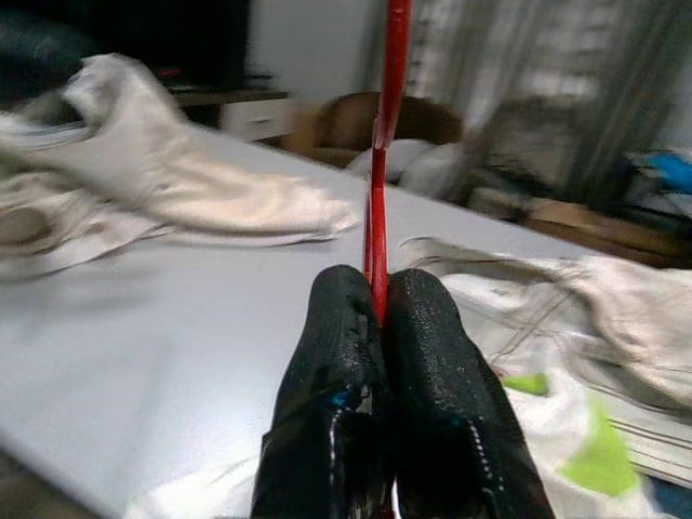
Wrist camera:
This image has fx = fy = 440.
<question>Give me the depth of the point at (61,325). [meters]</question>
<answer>The point at (61,325) sits about 0.342 m away.</answer>
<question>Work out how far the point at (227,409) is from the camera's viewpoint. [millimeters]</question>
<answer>Estimated at 300 mm.</answer>
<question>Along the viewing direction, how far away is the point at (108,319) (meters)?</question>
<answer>Its depth is about 0.358 m.</answer>
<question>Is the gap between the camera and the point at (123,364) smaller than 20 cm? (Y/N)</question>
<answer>N</answer>
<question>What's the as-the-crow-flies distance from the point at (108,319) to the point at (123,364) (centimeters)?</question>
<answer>~5.9 cm</answer>
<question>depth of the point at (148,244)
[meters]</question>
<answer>Looks like 0.472 m.</answer>
